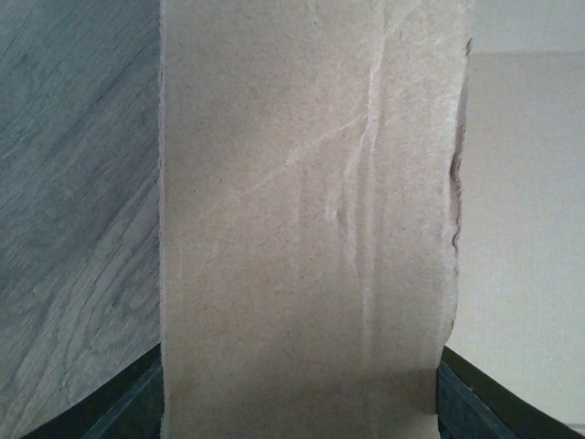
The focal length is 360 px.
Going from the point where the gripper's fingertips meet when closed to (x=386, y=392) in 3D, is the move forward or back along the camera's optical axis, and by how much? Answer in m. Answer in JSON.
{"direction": "back", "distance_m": 0.024}

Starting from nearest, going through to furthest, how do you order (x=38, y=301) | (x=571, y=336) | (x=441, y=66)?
(x=441, y=66) < (x=571, y=336) < (x=38, y=301)

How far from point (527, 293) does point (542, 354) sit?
0.04 m

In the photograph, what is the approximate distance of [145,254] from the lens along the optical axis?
0.26 m

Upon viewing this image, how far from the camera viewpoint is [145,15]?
25.2 cm

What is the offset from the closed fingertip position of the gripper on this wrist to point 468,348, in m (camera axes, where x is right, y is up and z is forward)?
(0.118, -0.052, 0.150)

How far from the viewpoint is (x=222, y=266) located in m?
0.07

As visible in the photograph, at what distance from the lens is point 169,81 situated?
0.228ft

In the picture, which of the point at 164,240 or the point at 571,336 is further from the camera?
the point at 571,336

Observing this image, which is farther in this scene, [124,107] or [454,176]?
[124,107]

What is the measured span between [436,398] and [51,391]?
30.0 centimetres

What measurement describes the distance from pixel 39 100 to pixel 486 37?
318 mm

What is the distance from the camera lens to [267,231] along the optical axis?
0.229 ft

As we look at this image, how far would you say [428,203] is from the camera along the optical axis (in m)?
0.07

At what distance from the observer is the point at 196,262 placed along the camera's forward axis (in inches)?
2.76

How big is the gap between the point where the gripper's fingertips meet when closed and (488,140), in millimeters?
213

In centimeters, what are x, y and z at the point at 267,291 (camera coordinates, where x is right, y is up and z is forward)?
(-0.6, -1.3, 7.1)

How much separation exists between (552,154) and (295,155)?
0.24 m

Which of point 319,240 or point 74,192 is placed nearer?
point 319,240

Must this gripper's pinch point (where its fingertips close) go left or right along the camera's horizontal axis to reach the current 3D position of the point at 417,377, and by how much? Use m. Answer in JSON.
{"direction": "right", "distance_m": 0.024}

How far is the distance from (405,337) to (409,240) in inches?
0.76

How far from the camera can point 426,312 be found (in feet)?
0.23

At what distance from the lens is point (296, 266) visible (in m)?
0.07

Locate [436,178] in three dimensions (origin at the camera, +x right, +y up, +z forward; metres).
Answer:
(0.027, 0.008, 0.068)

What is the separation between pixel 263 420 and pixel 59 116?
27.4cm

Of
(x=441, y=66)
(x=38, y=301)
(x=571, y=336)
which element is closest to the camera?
(x=441, y=66)

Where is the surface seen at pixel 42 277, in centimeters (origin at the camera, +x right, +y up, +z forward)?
(-18.8, -4.1, 26.2)
